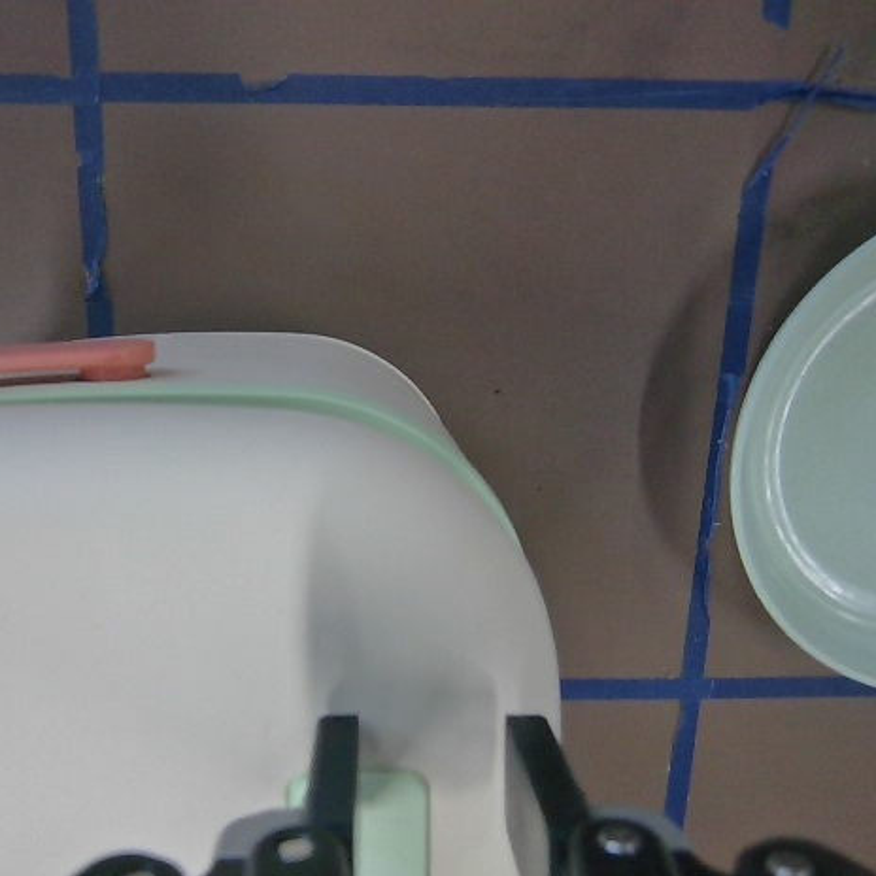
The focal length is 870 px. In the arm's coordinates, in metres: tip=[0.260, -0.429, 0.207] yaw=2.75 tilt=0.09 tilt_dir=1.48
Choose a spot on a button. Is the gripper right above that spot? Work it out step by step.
Button: pixel (391, 803)
Spot straight below the gripper: (427, 746)
Error right in the picture ≈ -0.007 m
Error up in the picture ≈ -0.009 m
Picture right, in the arm's axes = (cos(yaw), sin(yaw)) = (cos(2.75), sin(2.75)) = (-0.924, 0.382)
Picture up, in the arm's axes = (-sin(yaw), cos(yaw)) = (-0.382, -0.924)
Move = error right * picture right + error up * picture up = -0.007 * (-0.924, 0.382) + (-0.009) * (-0.382, -0.924) = (0.010, 0.006) m
Goal = tip + move = (0.260, -0.429) + (0.010, 0.006) = (0.270, -0.423) m
Distance to move = sqrt(0.010^2 + 0.006^2) = 0.012 m
Lined up (within 0.02 m)? 0.012 < 0.02, so yes
